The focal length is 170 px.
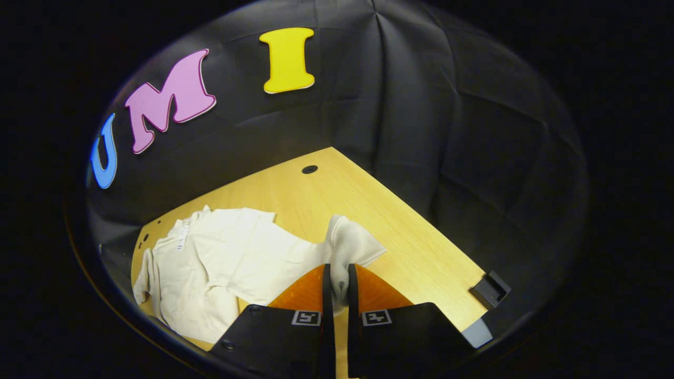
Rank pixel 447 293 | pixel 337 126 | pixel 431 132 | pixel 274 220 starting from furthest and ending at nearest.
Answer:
pixel 337 126 > pixel 431 132 > pixel 274 220 > pixel 447 293

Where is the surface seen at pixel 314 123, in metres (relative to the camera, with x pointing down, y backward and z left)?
(-0.289, -0.561, 0.083)

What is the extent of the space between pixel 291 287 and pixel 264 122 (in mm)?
548

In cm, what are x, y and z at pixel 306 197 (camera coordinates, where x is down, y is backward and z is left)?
(0.9, -42.1, 7.9)

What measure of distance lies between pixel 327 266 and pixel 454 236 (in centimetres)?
66.4

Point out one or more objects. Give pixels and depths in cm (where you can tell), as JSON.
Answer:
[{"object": "small dark block", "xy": [491, 288]}, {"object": "table", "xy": [420, 252], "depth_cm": 24.1}]

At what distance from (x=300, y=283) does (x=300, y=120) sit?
56.8cm

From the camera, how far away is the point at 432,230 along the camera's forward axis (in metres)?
0.273

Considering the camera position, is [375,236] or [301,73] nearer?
[375,236]

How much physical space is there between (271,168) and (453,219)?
29.29 inches

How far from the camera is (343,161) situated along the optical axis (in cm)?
55.4

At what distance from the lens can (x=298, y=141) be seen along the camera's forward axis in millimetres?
589

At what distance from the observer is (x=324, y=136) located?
61.8 cm

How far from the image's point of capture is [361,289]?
94mm

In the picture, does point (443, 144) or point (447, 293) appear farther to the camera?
point (443, 144)

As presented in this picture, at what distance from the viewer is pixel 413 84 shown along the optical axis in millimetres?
408

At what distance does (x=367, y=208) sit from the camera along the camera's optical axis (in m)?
0.356

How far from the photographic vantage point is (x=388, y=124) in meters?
0.549
